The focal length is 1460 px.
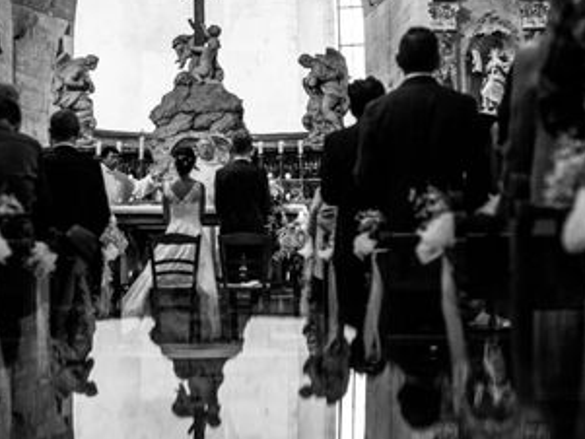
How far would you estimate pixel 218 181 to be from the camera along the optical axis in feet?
43.4

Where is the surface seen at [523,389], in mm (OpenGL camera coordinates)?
(764, -563, -4912)

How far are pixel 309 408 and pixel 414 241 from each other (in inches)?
75.2

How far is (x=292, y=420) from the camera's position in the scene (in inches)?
184

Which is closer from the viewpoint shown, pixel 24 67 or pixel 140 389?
pixel 140 389

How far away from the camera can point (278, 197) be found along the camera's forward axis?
66.6 ft

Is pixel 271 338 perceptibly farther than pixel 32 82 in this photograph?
No

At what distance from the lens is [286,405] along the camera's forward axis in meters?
5.07

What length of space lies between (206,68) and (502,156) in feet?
57.9

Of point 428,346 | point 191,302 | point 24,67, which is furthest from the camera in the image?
point 24,67

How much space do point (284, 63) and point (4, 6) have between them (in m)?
12.9

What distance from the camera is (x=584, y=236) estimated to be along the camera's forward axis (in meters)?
4.00

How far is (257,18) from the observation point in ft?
107

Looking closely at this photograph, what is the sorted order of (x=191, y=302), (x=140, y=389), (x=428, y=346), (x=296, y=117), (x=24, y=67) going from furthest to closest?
1. (x=296, y=117)
2. (x=24, y=67)
3. (x=191, y=302)
4. (x=428, y=346)
5. (x=140, y=389)

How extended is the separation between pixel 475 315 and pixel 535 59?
150 inches

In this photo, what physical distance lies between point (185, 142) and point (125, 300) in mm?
9414

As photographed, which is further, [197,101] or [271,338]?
[197,101]

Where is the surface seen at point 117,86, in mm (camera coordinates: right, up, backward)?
(-3895, 2965, -32316)

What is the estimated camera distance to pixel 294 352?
7.25 m

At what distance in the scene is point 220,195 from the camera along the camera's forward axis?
13.2 meters

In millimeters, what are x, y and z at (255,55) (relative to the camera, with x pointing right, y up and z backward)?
(-828, 3686, -32691)

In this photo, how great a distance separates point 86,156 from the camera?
1057cm

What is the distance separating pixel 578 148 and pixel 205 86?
19165 millimetres
